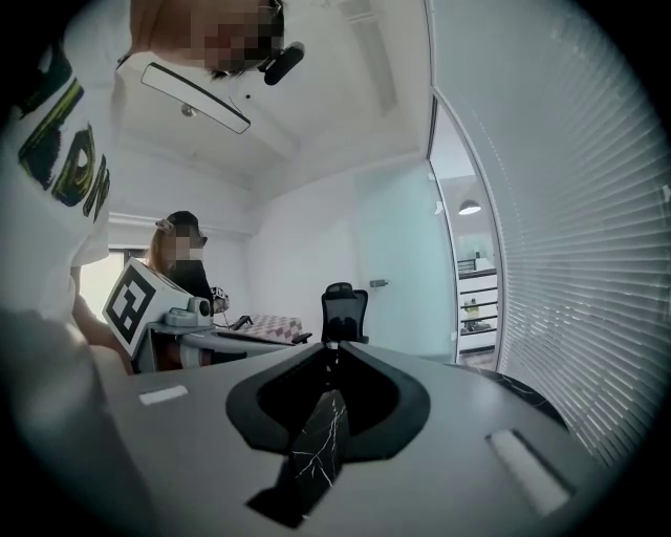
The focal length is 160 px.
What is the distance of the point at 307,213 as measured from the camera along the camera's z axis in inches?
83.93

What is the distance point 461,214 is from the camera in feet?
6.210

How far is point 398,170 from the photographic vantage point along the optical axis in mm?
1625

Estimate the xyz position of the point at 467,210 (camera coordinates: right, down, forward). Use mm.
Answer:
(1966, -801, 1863)

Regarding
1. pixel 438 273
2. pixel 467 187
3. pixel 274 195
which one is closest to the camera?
pixel 438 273

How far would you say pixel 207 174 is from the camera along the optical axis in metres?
2.065

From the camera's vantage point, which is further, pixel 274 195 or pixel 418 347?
pixel 274 195

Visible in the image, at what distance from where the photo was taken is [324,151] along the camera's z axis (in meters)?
2.060

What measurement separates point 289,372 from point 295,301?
2.243 m

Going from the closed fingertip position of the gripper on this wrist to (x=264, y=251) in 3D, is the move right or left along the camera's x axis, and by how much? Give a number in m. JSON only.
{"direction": "left", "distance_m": 1.127}

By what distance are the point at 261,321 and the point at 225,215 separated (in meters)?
1.957

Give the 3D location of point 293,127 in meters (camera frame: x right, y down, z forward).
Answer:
(-0.644, -2.177, 2.009)

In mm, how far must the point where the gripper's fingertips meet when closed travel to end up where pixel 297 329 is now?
1586

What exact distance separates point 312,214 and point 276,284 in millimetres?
1193

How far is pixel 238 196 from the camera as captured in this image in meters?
2.582

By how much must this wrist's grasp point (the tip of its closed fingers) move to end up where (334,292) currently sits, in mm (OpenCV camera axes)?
(20, 237, 1539)

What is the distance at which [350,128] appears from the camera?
1.895 meters

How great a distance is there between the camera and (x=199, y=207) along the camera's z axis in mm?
1956

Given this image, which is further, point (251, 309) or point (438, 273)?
point (251, 309)

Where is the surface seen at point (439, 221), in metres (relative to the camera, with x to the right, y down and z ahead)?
(1.116, -0.450, 1.456)

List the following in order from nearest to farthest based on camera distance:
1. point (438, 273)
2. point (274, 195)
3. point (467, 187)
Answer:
point (438, 273) < point (467, 187) < point (274, 195)

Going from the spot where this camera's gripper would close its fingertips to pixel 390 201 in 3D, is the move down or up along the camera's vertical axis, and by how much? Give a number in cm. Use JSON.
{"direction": "up", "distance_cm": 76.4}

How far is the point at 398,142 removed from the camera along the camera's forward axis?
5.302 ft

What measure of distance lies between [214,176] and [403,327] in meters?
3.687

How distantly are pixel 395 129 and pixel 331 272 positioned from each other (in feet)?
6.821

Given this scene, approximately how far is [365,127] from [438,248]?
1909mm

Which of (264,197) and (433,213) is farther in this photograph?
(264,197)
